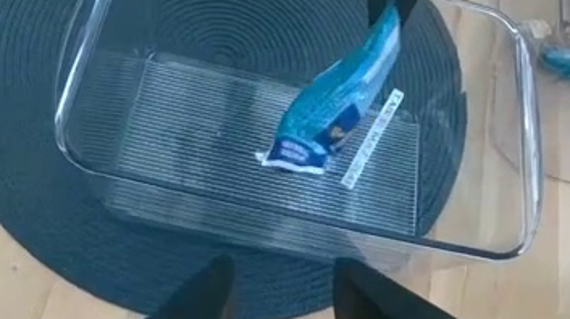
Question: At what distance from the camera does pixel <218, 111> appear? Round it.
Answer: Roughly 37 cm

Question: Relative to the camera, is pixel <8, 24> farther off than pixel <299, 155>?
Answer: Yes

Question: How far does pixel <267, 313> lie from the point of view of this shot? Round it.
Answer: Roughly 32 cm

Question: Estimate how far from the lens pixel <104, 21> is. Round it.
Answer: Roughly 27 cm

